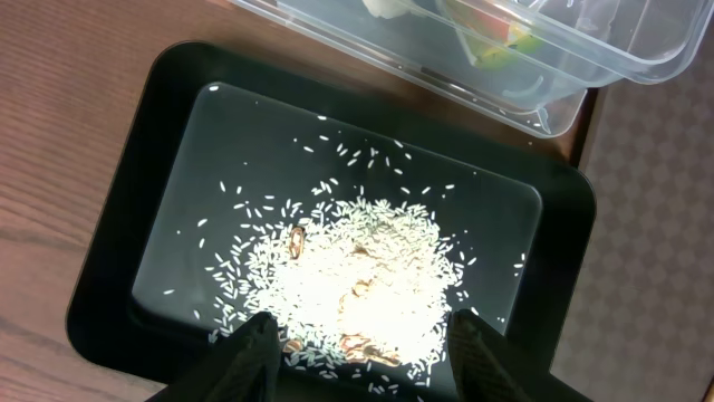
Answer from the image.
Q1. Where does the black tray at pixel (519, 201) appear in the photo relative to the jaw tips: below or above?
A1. above

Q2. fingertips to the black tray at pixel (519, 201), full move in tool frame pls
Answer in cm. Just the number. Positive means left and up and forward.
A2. (-11.2, -3.8, 15.6)

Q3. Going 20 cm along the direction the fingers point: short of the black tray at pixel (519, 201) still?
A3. no

